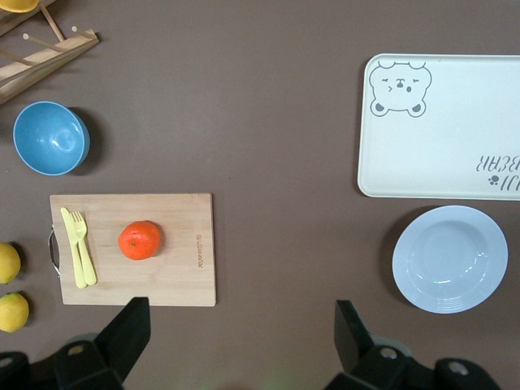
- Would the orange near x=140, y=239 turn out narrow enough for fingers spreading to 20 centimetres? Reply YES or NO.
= YES
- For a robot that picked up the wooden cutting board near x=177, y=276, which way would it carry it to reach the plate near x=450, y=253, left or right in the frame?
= right
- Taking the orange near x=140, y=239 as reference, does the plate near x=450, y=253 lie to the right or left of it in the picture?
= right
